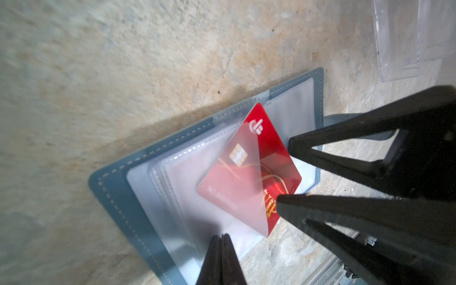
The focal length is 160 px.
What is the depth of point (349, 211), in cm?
6.5
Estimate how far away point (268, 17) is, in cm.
9.3
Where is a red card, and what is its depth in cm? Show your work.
Pixel: (254, 172)
Opposite edges: (231, 214), (280, 139)
Span in the image = √((280 - 231)² + (214 - 139)²) = 90 px
Real span ≈ 5.3 cm
Depth = focal length · real span / span in the image = 160 · 5.3 / 90 = 9.4 cm
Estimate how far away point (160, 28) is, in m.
0.067
